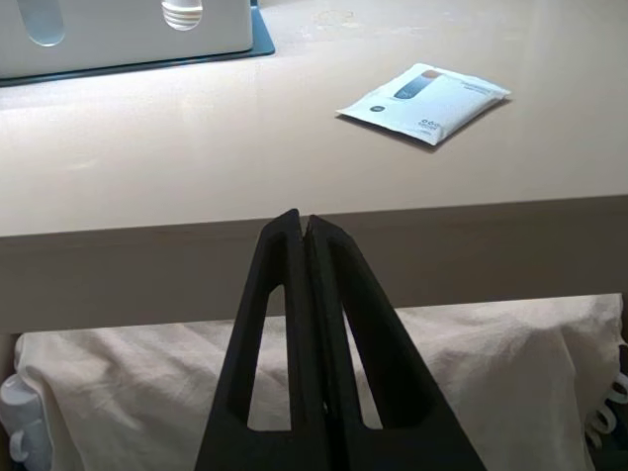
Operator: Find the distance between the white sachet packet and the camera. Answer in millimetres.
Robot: 552
